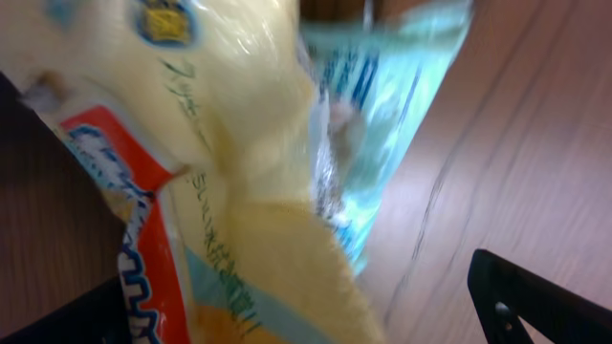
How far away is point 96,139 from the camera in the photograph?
0.082 meters

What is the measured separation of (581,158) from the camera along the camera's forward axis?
0.196 m

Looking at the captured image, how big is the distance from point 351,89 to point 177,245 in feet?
0.300

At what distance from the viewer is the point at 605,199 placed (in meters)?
0.209

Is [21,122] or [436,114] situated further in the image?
[436,114]

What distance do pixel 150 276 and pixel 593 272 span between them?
0.294 meters

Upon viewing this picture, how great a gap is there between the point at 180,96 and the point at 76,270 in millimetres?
122

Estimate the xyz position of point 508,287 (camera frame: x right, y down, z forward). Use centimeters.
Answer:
(5.1, 2.9, 7.6)

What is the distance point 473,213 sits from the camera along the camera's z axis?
19.0cm

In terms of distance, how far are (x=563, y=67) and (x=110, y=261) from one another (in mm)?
267

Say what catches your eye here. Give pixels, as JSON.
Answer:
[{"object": "yellow snack bag", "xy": [230, 192]}]

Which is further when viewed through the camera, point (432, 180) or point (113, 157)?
point (432, 180)

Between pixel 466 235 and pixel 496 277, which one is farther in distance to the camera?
pixel 466 235

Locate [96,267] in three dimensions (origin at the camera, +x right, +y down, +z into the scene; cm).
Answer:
(-10.2, 4.7, 15.1)

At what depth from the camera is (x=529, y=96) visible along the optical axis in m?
0.177

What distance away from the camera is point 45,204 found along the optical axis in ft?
0.459

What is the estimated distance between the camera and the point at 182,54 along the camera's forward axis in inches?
3.37

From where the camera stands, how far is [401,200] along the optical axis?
0.177 m
